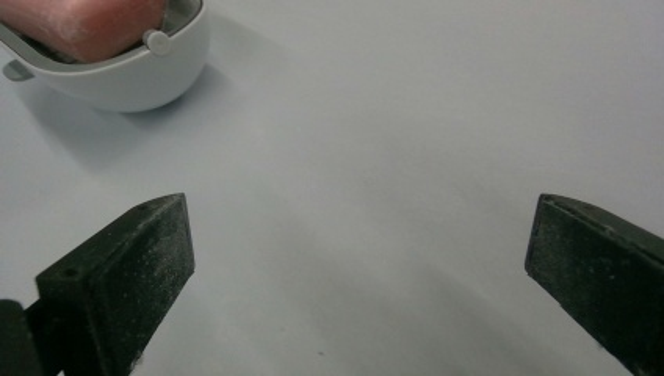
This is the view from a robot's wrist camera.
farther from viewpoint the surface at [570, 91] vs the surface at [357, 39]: surface at [357, 39]
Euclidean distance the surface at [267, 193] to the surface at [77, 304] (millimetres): 100
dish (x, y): [133, 83]
